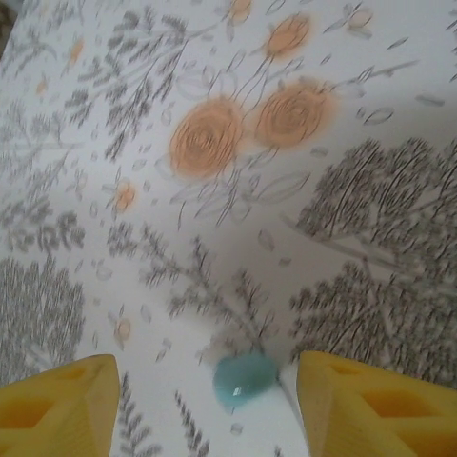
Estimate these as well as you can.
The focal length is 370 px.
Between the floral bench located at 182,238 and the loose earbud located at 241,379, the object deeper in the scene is the floral bench.
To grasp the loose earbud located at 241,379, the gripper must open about 1.6 cm.
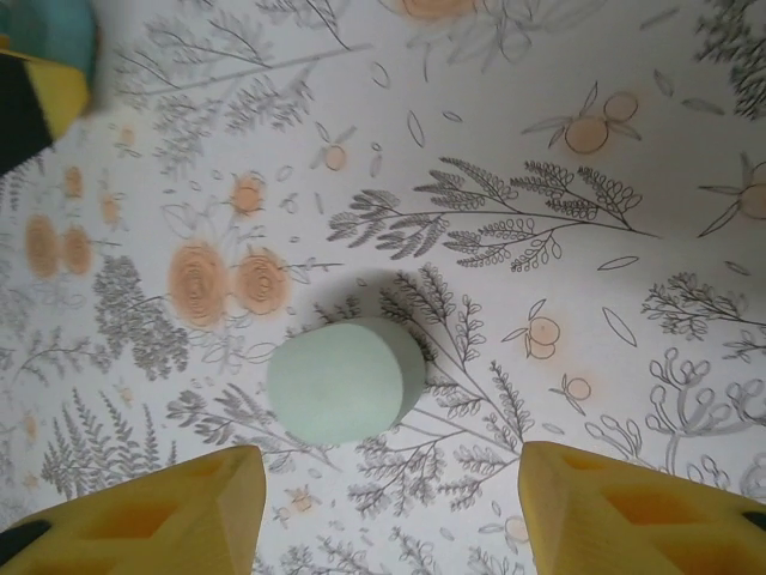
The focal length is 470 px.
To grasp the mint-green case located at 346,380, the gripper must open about 4.0 cm.
